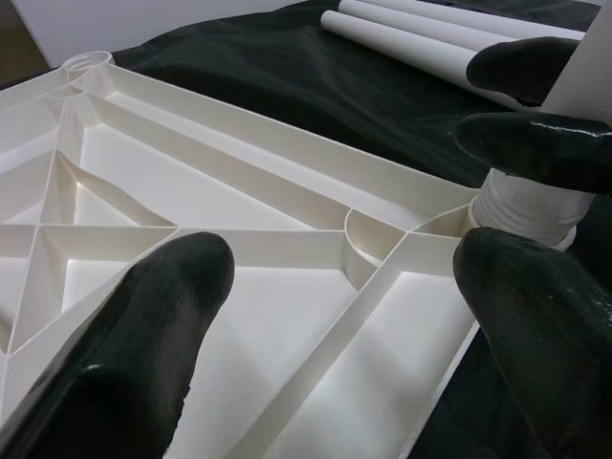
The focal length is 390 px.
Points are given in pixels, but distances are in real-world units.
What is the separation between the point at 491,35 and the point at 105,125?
40.5 cm

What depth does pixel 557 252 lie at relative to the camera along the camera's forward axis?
7.6cm

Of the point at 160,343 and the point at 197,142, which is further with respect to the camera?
the point at 197,142

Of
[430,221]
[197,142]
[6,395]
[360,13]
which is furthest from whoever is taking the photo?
[360,13]

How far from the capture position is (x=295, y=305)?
8.10 inches

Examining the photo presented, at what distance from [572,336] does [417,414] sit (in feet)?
0.387

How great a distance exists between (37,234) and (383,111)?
0.309 metres

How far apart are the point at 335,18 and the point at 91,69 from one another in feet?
1.046

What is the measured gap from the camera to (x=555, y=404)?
6.4 centimetres

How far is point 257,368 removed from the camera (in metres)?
0.180

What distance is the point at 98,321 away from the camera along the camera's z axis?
0.199 ft

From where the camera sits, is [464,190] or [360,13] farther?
[360,13]

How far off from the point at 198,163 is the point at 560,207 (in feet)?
0.786

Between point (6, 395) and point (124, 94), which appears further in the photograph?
point (124, 94)

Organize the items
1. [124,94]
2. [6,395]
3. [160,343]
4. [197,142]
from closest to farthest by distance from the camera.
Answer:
[160,343] → [6,395] → [197,142] → [124,94]

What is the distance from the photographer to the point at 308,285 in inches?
8.43

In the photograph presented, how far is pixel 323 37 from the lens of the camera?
0.539 metres

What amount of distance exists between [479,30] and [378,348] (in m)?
0.402

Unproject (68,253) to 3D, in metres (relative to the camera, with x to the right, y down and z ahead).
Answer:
(-0.142, 0.014, 0.226)

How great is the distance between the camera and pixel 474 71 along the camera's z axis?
0.710 feet

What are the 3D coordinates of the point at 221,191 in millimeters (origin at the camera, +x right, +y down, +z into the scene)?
(-65, -28, 284)

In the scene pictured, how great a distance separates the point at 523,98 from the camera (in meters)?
0.196

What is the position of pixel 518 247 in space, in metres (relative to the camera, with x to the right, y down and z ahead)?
(0.044, 0.004, 0.081)
